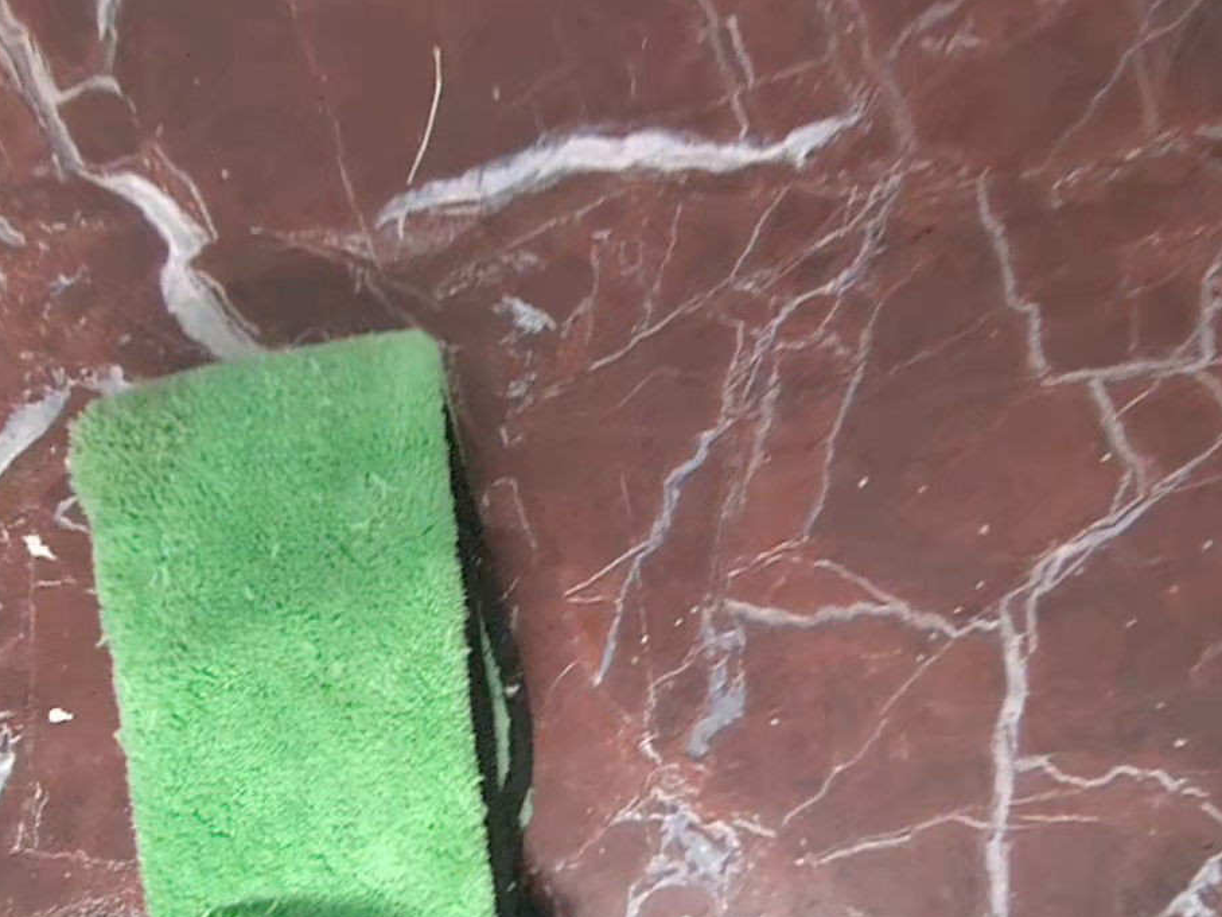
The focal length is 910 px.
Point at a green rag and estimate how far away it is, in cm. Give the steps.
Pixel: (303, 621)
Endpoints: (131, 791), (528, 716)
Size in pixels = sqrt((528 - 131)^2 + (791 - 716)^2) = 404 px
Real size ≈ 8.8 cm
Distance = focal length * real size / size in pixels = 910 * 8.8 / 404 = 19.8 cm
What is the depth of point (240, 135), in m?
0.238
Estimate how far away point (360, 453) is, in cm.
19.3
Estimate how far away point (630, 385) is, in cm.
24.2
